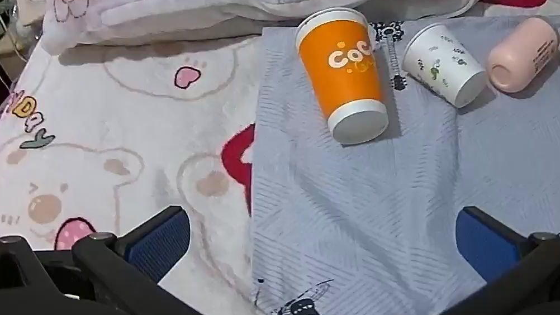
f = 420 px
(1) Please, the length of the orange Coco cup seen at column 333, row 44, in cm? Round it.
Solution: 15 centimetres
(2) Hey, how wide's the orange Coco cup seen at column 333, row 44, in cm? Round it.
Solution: 7 centimetres
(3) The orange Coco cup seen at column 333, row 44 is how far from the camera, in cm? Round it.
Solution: 44 centimetres
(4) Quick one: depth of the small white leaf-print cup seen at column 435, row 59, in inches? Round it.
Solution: 17 inches
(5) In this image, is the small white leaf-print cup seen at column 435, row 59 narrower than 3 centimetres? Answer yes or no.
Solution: no
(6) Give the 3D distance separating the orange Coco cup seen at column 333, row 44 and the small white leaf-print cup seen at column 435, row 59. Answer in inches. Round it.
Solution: 4 inches
